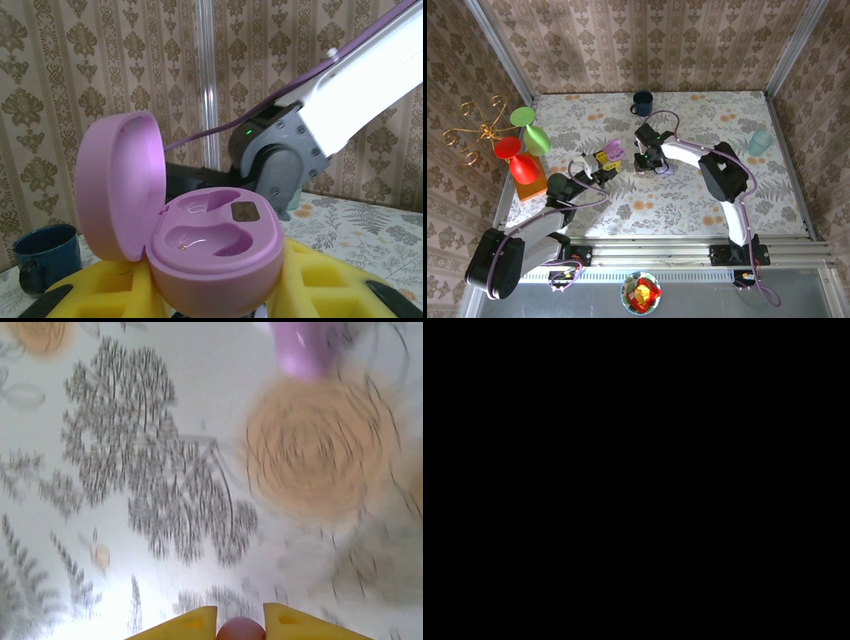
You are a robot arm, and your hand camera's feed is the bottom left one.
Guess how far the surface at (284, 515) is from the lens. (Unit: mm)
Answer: about 95 millimeters
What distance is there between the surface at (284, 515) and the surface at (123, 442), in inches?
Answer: about 2.4 inches
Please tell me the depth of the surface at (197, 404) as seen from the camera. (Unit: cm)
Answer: about 10.1 centimeters
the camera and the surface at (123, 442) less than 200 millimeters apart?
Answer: yes
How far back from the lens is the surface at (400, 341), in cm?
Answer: about 7.5 centimeters
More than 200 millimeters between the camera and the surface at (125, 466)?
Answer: no
